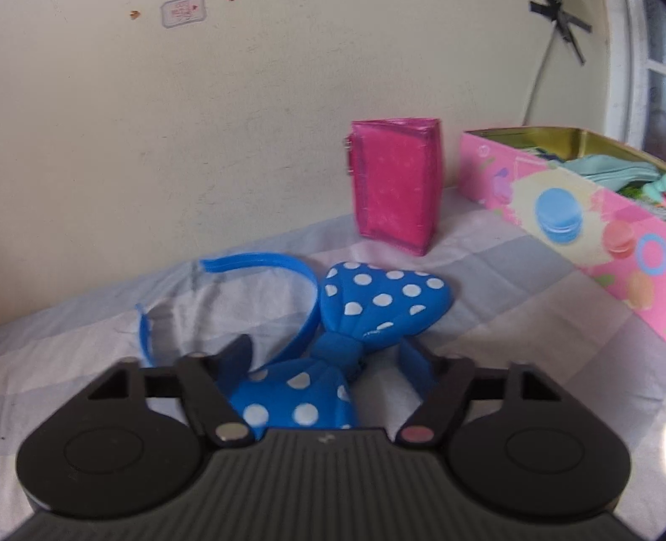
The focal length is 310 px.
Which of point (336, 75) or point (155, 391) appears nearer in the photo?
point (155, 391)

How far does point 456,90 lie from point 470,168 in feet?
0.286

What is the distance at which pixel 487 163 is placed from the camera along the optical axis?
0.875ft

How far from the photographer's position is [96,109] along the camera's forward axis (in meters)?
0.157

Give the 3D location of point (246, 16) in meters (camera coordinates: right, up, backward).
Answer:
(-0.062, 0.188, -0.168)

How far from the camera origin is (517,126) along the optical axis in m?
0.332

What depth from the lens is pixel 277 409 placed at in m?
0.107

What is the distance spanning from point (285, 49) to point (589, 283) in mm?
286

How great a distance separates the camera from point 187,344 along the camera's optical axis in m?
0.165

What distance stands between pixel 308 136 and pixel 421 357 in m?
0.205

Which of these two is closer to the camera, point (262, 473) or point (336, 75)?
point (262, 473)

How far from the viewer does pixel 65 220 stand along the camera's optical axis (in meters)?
0.186

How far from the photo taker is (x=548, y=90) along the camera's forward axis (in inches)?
12.69

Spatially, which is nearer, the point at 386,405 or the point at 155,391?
the point at 155,391

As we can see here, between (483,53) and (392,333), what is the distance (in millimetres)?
325

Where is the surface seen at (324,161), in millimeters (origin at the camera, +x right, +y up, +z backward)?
(-7, 95, -263)

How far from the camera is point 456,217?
0.862 feet
